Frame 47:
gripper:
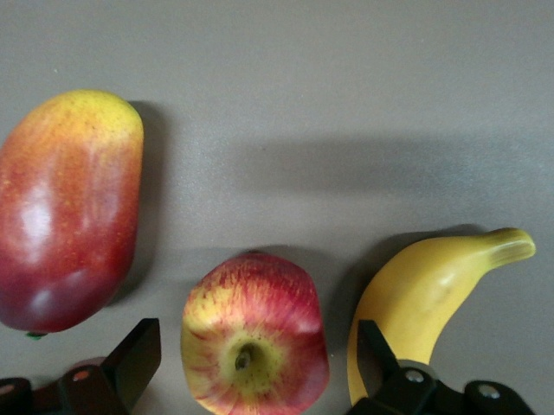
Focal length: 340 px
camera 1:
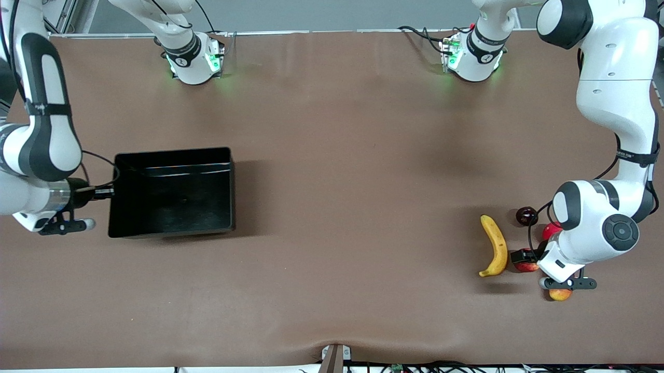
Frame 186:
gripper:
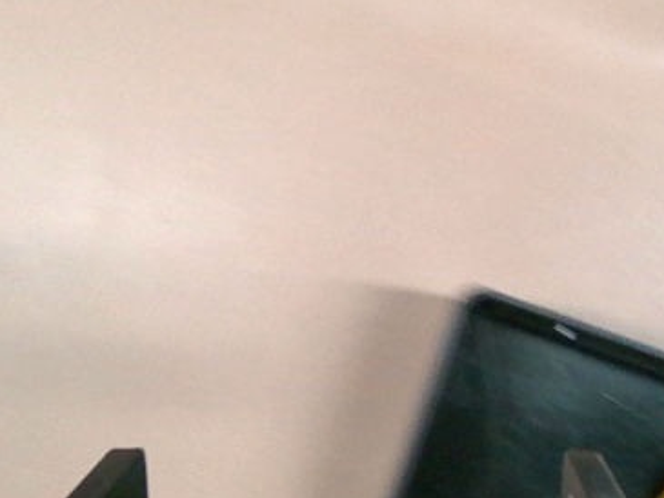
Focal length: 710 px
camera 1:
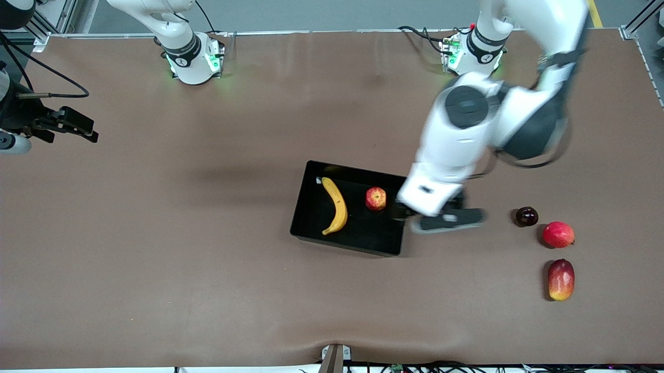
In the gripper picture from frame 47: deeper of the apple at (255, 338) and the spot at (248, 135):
The spot at (248, 135).
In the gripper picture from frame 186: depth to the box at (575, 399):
45 cm.
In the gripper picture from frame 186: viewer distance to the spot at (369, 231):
47 cm.
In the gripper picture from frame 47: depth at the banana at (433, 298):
16 cm.
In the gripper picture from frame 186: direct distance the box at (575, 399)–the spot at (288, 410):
19 cm.
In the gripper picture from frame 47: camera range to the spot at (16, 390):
10 cm.
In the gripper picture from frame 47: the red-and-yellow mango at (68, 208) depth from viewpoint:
14 cm.
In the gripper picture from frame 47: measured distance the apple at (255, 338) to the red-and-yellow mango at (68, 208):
9 cm.
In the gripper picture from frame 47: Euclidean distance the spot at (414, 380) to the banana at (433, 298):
7 cm.
